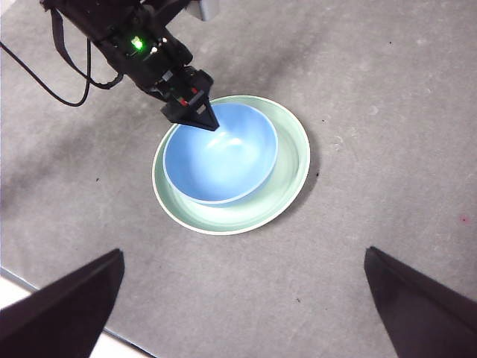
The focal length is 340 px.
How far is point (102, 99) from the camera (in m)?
0.543
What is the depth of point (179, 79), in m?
0.341
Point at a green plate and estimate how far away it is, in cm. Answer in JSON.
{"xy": [261, 206], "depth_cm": 40.5}
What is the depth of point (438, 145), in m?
0.400
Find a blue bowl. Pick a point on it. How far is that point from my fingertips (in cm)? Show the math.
Where the fingertips would meet: at (247, 258), depth ≈ 12.3 cm
Blue bowl: at (218, 167), depth ≈ 44.0 cm
Forward = object depth - fingertip depth = 44.0 - 12.3 = 31.7 cm
Right of the fingertips ≈ -3.6 cm
Down from the fingertips ≈ -4.3 cm
Straight-line distance = √(forward² + right² + down²) = √(31.7² + (-3.6)² + (-4.3)²) = 32.2 cm
